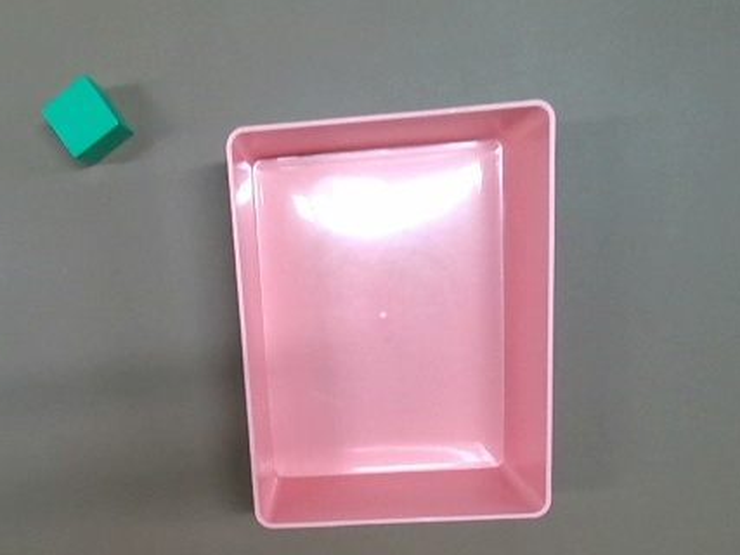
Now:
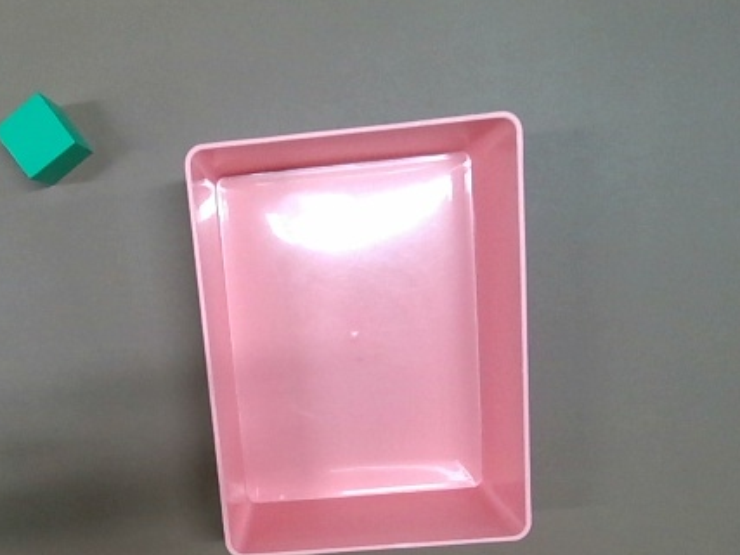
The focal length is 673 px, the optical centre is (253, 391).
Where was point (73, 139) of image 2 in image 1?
[117, 120]
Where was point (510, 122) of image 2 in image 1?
[543, 110]
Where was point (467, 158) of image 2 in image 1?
[499, 146]
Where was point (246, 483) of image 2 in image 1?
[275, 457]
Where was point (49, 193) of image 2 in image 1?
[91, 172]
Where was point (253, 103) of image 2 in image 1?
[292, 88]
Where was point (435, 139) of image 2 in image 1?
[469, 126]
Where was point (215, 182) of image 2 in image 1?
[252, 165]
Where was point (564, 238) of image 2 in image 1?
[591, 226]
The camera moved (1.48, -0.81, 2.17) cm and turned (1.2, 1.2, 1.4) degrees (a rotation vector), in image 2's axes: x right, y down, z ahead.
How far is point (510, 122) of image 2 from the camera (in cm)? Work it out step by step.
In image 1: (543, 110)
Lens distortion: small
Corrected for the turn = (543, 110) rotated by (-1.2, -1.2, -1.4) degrees = (517, 122)
Shift in x = 517 − 510 = 7 px, too small to triangulate
Depth ≈ 46.8 cm
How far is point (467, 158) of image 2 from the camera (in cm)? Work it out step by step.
In image 1: (499, 146)
Lens distortion: small
Corrected for the turn = (499, 146) rotated by (-1.2, -1.2, -1.4) degrees = (476, 158)
Shift in x = 476 − 467 = 9 px, too small to triangulate
Depth ≈ 56.5 cm
